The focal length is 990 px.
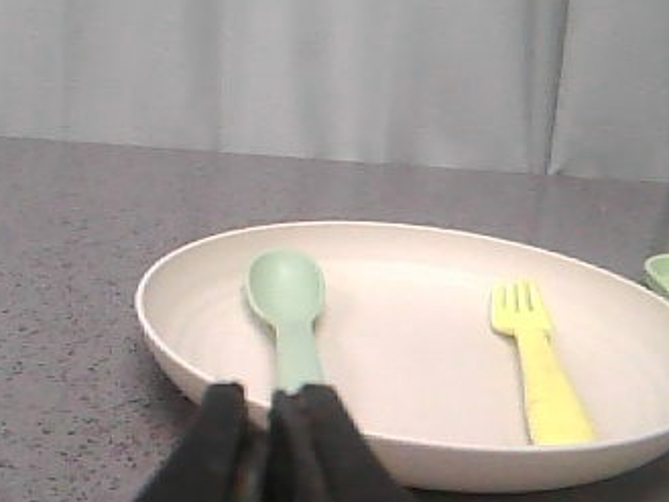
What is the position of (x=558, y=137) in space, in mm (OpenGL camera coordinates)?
(173, 88, -780)

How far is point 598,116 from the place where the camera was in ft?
2.546

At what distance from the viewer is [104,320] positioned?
0.437 meters

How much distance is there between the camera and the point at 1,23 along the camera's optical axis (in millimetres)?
731

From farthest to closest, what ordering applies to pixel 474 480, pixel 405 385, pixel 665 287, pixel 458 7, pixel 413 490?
pixel 458 7, pixel 665 287, pixel 405 385, pixel 413 490, pixel 474 480

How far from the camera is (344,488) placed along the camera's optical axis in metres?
0.094

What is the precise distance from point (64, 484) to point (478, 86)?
1.748ft

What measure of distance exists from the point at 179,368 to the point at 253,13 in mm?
464

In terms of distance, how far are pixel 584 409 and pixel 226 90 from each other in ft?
1.523

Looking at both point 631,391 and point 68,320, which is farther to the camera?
point 68,320

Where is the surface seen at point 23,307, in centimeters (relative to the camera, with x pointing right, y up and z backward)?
(-14.0, -2.6, -44.3)

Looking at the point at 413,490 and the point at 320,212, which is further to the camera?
the point at 320,212

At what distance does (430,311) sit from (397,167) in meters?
0.312

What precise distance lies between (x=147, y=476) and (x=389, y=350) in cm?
13.8

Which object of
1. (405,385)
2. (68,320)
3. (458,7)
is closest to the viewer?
(405,385)

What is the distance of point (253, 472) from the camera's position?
104 millimetres

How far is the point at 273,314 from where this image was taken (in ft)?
1.394

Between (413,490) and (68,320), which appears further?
(68,320)

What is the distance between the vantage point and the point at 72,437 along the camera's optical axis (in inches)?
13.29

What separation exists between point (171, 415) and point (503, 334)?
0.532 ft

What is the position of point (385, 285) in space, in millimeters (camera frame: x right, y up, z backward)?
(25, -17, -488)

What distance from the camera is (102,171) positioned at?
684mm

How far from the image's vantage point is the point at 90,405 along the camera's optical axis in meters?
0.361
